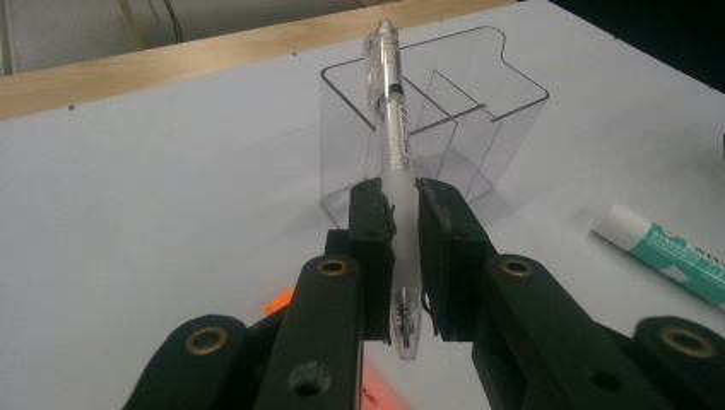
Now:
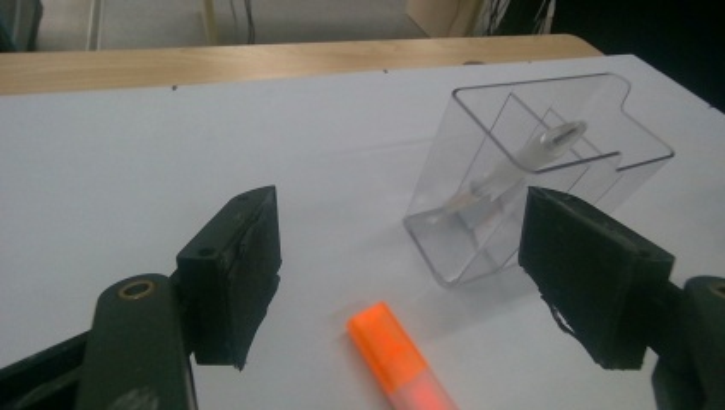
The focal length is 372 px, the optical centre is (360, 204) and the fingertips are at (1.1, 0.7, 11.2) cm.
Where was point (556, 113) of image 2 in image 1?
[441, 74]
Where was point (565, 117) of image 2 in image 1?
[450, 75]
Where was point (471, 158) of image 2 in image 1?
[366, 134]
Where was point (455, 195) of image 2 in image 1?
[365, 169]
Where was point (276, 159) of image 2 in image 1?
[188, 160]
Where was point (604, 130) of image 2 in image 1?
[491, 82]
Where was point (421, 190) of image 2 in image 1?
[326, 171]
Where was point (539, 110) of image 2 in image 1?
[425, 72]
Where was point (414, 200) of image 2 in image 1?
[324, 181]
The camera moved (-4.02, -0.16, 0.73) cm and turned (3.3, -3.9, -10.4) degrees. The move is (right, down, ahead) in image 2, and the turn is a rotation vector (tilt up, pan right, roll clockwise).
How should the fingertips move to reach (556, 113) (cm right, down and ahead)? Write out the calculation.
In image 1: (441, 74)
Lens distortion: small
Without the rotation = (441, 74) rotated by (-3.3, 3.9, 10.4) degrees = (487, 114)
Disparity in x = 487 - 556 = -69 px
Pixels from centre = 487 - 360 = 127 px
Depth = (focal length × move right - pixels from centre × move ahead) / disparity = (372 × (-4.02) - 127 × 0.73) / (-69) = (-1495.44 - 92.71) / (-69) = -1588.15 / (-69) = 23.0 cm
Right of the camera = (x - centre x) × depth / focal length = (556 - 360) × 23.0 / 372 = 12.1 cm
Down from the camera = (y - centre y) × depth / focal length = (113 - 204) × 23.0 / 372 = -5.6 cm
From the fingertips = (right, down, depth) - fingertips = (12.1, -5.6, 23.0) - (1.1, 0.7, 11.2) = (11.0, -6.3, 11.8) cm
Between the fingers? no
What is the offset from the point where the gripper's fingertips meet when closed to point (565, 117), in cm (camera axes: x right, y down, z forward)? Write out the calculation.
In image 1: (450, 75)
Lens distortion: small
Without the rotation = (450, 75) rotated by (-3.3, 3.9, 10.4) degrees = (496, 117)
Disparity in x = 496 - 565 = -69 px
Pixels from centre = 496 - 360 = 136 px
Depth = (focal length × move right - pixels from centre × move ahead) / disparity = (372 × (-4.02) - 136 × 0.73) / (-69) = (-1495.44 - 99.28) / (-69) = -1594.72 / (-69) = 23.1 cm
Right of the camera = (x - centre x) × depth / focal length = (565 - 360) × 23.1 / 372 = 12.7 cm
Down from the camera = (y - centre y) × depth / focal length = (117 - 204) × 23.1 / 372 = -5.4 cm
From the fingertips = (right, down, depth) - fingertips = (12.7, -5.4, 23.1) - (1.1, 0.7, 11.2) = (11.6, -6.1, 11.9) cm
Between the fingers? no
